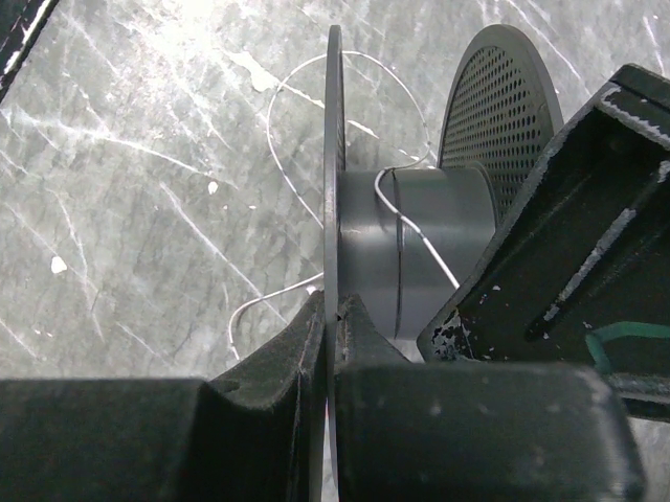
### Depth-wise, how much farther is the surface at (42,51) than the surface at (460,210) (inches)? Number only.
4.5

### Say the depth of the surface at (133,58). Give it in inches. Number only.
11.6

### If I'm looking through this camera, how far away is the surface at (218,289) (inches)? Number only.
12.1

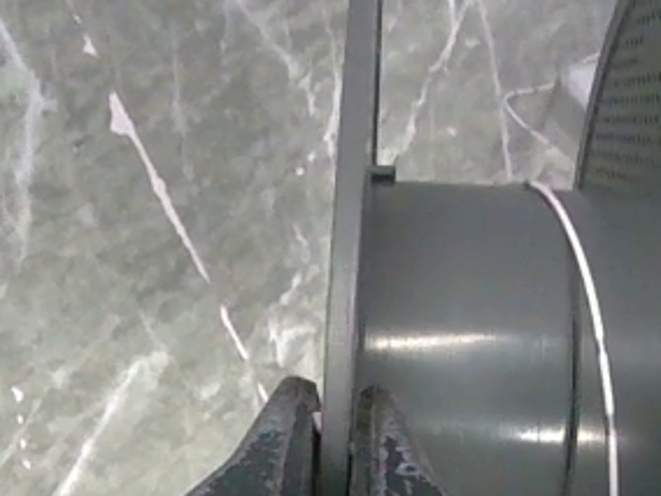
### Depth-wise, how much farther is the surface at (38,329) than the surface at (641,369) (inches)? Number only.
11.2

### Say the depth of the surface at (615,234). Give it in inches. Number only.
7.3

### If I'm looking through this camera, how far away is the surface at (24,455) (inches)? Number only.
17.6

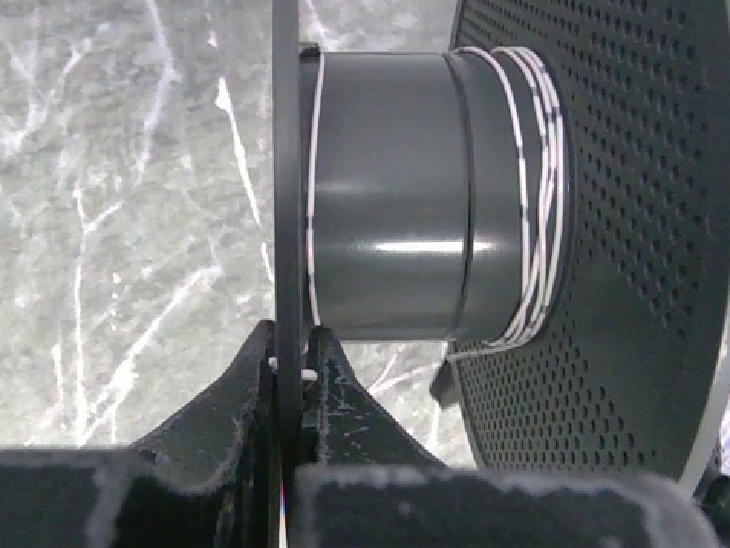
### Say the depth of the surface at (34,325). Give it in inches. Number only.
15.1

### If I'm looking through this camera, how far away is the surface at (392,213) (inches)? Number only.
5.7

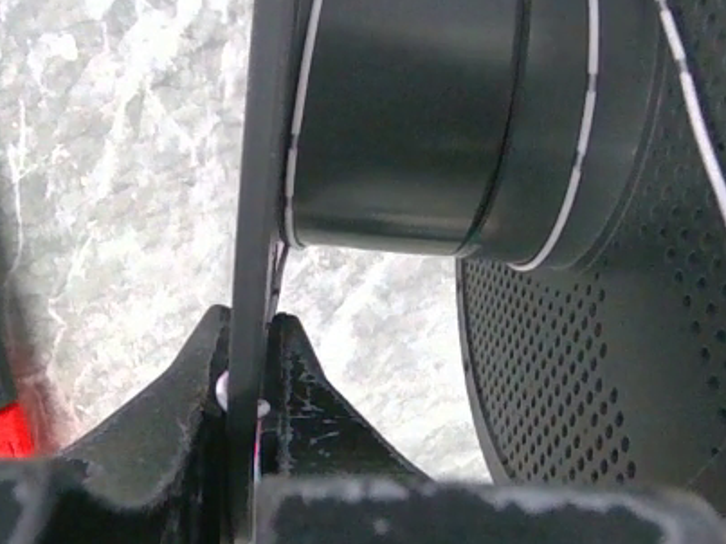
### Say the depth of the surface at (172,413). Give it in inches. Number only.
3.6

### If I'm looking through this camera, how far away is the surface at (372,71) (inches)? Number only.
5.1

